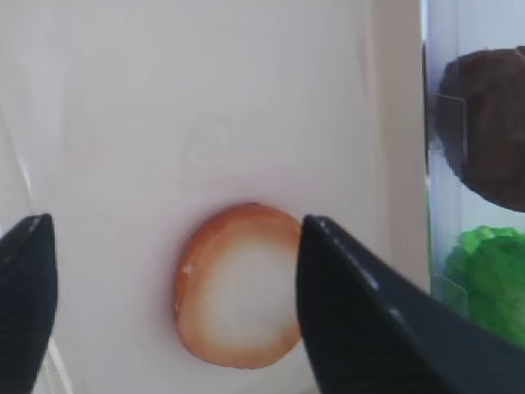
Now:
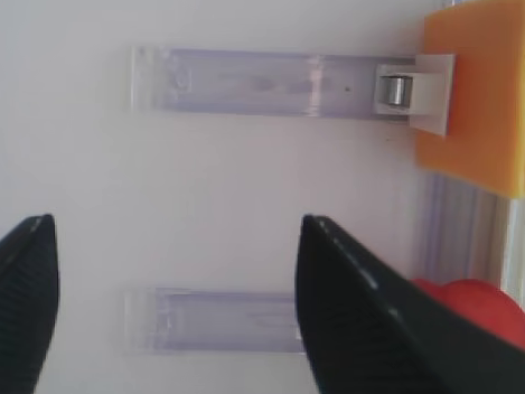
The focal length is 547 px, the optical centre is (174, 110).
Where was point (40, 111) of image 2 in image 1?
out of view
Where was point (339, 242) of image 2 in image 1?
on the gripper
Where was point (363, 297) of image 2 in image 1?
on the gripper
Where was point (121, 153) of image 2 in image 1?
out of view
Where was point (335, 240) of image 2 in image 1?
on the gripper
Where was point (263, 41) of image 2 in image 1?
out of view
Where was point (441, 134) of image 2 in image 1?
out of view
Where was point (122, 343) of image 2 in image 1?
out of view
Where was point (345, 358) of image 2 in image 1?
on the gripper
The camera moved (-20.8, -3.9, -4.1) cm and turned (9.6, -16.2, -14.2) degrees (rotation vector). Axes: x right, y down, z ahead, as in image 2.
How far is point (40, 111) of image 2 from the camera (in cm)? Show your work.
In image 1: out of view, so can't triangulate
Depth by eye ~ 30.5 cm
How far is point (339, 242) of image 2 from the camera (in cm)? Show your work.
In image 1: it moves with the camera, so can't triangulate
Depth by eye ~ 9.9 cm
